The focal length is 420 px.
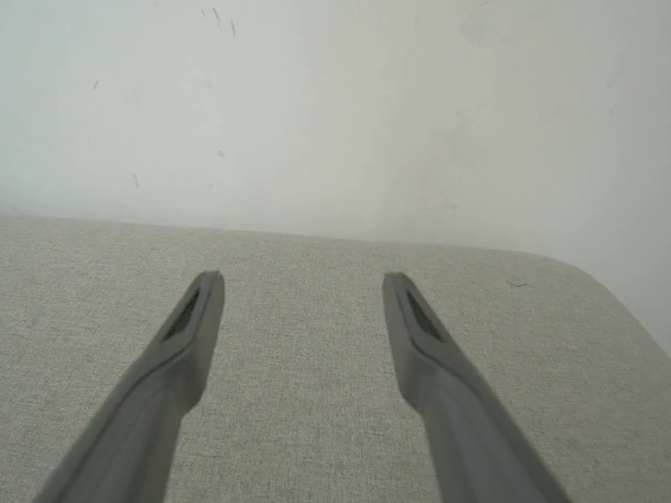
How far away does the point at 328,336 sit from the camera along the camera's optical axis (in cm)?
31.7

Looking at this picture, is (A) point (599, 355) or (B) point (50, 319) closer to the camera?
(B) point (50, 319)

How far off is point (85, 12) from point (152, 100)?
117 mm

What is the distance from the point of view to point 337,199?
22.35 inches

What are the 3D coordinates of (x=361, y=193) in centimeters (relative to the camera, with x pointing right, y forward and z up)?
(3.4, 56.3, 7.8)

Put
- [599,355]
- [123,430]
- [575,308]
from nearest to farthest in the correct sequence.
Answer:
[123,430], [599,355], [575,308]

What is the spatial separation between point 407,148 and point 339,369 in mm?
325

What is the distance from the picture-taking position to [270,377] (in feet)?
0.91

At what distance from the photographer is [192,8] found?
1.428 feet

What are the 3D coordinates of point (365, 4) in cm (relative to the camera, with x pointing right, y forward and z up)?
(3.1, 43.4, 26.3)

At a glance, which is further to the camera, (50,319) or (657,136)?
(657,136)

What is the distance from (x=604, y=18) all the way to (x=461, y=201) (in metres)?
0.25

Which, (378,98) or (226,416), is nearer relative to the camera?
(226,416)

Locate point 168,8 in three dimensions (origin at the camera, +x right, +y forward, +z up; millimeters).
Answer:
(-184, 434, 270)

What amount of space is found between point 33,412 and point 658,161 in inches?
26.71

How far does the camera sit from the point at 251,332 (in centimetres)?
30.9

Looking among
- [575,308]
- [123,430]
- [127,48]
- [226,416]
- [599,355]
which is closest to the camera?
[123,430]

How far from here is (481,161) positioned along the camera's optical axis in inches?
21.01

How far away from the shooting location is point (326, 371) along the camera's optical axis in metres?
0.29

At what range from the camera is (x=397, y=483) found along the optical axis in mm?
234

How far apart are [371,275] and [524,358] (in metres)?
0.14

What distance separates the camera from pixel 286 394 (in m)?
0.27

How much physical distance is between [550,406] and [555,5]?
1.303ft
